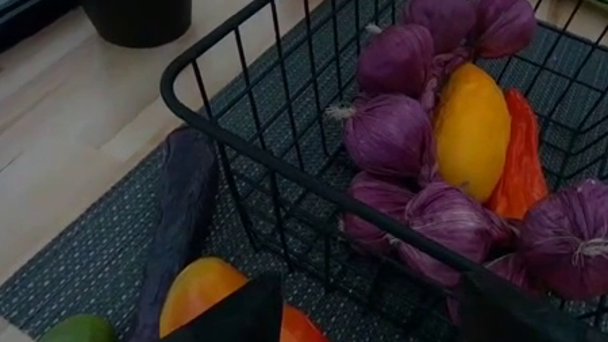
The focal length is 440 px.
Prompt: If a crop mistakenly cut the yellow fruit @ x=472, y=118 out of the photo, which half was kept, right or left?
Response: left

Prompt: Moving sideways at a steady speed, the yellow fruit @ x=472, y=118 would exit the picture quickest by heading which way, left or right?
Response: right

